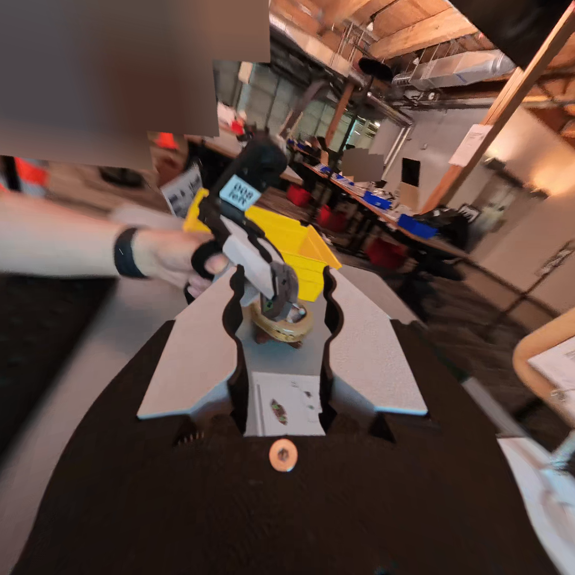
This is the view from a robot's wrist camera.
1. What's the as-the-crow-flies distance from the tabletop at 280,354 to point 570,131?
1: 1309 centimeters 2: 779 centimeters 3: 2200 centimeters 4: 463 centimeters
2
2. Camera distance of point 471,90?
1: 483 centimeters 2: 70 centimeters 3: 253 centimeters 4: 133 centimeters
1
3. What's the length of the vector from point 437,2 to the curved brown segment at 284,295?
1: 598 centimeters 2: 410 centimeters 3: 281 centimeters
1
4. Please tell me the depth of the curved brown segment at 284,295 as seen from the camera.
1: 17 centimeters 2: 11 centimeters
1
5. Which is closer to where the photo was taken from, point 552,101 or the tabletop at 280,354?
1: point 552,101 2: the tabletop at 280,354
2
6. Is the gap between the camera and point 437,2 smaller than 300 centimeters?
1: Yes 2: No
2
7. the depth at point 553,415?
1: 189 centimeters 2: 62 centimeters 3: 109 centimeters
1
